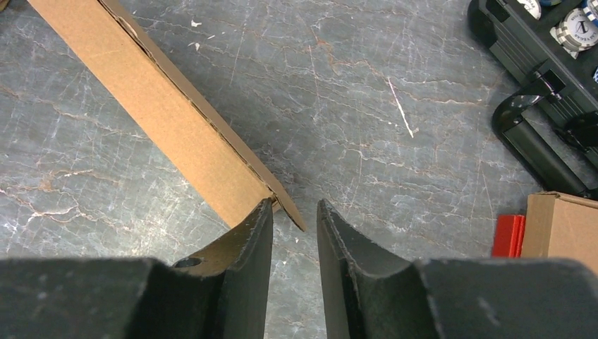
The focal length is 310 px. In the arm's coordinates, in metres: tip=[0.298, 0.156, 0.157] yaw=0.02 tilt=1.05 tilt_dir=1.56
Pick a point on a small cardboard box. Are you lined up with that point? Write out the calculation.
Small cardboard box: at (561, 220)
Spot straight below the gripper: (287, 211)
Gap right in the picture ~ 0.231 m
Gap up in the picture ~ -0.009 m
Picture right, in the arm's axes = (cos(yaw), sin(yaw)) = (cos(0.02), sin(0.02)) = (1.000, 0.020)
Picture up, in the arm's axes = (-sin(yaw), cos(yaw)) = (-0.020, 1.000)
Move = gap right * picture right + gap up * picture up = 0.231 * (1.000, 0.020) + (-0.009) * (-0.020, 1.000) = (0.231, -0.004) m
Target = tip + move = (0.298, 0.156) + (0.231, -0.004) = (0.529, 0.152) m
Length of the move = sqrt(0.231**2 + (-0.004)**2) = 0.231 m
Lined up (within 0.02 m)? 0.231 >= 0.02, so no
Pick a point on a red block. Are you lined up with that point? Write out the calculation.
Red block: at (511, 222)
Spot straight below the gripper: (287, 211)
Gap right in the picture ~ 0.211 m
Gap up in the picture ~ -0.010 m
Picture right, in the arm's axes = (cos(yaw), sin(yaw)) = (cos(0.02), sin(0.02)) = (1.000, 0.020)
Picture up, in the arm's axes = (-sin(yaw), cos(yaw)) = (-0.020, 1.000)
Move = gap right * picture right + gap up * picture up = 0.211 * (1.000, 0.020) + (-0.010) * (-0.020, 1.000) = (0.211, -0.006) m
Target = tip + move = (0.298, 0.156) + (0.211, -0.006) = (0.509, 0.150) m
Length of the move = sqrt(0.211**2 + (-0.006)**2) = 0.211 m
Lined up (within 0.02 m)? 0.211 >= 0.02, so no
